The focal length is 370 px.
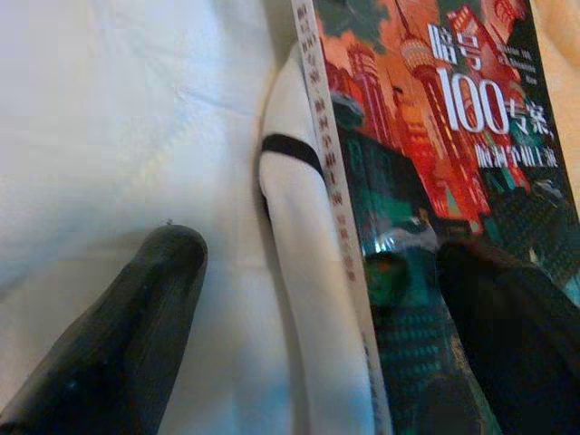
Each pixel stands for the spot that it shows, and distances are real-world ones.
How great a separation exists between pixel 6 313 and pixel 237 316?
0.053 meters

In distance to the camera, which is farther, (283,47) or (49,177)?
(283,47)

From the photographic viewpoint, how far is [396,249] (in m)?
0.107

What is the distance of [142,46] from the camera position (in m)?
0.103

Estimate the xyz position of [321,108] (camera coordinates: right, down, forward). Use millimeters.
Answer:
(8, -32, 107)

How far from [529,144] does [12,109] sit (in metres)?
0.183

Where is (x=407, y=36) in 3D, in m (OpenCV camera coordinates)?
(0.040, -0.063, 0.127)

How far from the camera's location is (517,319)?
2.62 inches

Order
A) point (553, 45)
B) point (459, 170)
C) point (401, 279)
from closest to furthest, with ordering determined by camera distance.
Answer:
point (401, 279)
point (459, 170)
point (553, 45)

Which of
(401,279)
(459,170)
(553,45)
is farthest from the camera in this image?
(553,45)

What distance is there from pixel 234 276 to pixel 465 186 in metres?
0.086

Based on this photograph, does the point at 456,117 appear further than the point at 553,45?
No

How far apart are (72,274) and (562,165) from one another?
20.0cm

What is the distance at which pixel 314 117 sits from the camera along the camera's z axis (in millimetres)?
109

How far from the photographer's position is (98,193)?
0.090m

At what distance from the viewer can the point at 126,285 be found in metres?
0.070

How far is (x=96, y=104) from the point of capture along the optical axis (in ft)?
0.308

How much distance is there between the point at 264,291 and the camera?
109mm

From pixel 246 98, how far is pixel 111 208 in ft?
0.176

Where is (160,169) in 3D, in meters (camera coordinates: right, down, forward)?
(-0.036, -0.013, 0.100)

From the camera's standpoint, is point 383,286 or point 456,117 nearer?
point 383,286

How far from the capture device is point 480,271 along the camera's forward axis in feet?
0.257

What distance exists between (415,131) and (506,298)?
0.067 meters
